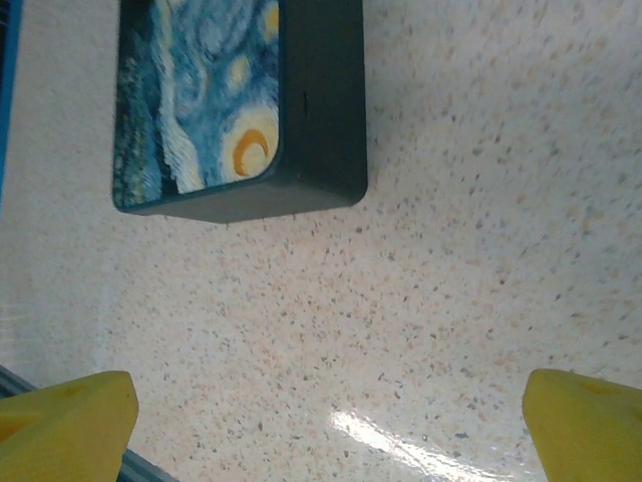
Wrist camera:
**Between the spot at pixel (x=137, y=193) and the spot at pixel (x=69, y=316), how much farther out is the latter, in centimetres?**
19.0

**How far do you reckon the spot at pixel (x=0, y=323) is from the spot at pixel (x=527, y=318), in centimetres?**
60.3

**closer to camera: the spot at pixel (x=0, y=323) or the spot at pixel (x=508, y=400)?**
spot at pixel (x=508, y=400)

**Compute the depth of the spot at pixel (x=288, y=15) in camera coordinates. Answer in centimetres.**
15.7

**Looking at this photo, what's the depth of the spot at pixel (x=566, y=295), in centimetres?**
15.9

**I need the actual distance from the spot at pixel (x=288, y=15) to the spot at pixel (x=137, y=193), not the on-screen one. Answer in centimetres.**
11.6

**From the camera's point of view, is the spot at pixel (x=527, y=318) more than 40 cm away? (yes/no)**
no

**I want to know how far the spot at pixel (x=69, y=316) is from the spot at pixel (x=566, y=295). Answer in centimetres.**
43.0

